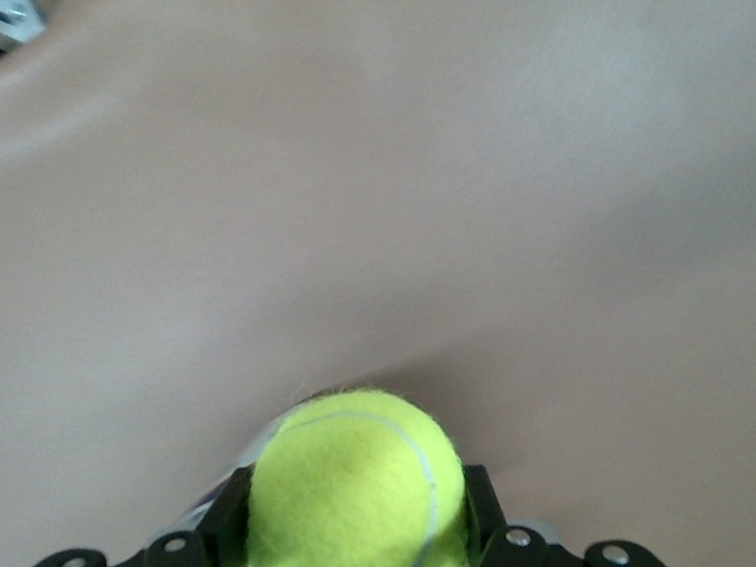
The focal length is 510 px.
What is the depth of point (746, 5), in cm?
35.0
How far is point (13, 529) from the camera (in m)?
0.490
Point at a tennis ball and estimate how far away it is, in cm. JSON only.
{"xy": [357, 523], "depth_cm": 11.7}
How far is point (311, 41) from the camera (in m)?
0.383
